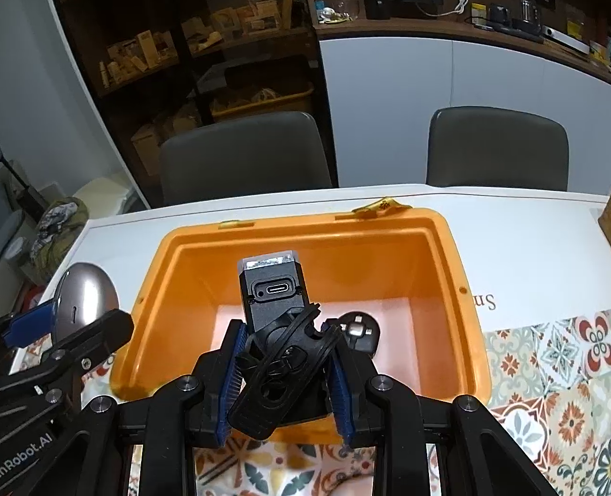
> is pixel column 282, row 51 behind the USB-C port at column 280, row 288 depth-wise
yes
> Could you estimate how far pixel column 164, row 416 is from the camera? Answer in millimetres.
58 mm
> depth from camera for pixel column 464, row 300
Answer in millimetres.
199 mm
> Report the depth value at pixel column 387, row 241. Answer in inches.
11 in
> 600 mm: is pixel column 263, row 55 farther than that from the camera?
yes
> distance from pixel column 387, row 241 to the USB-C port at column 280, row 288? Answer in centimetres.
19 cm
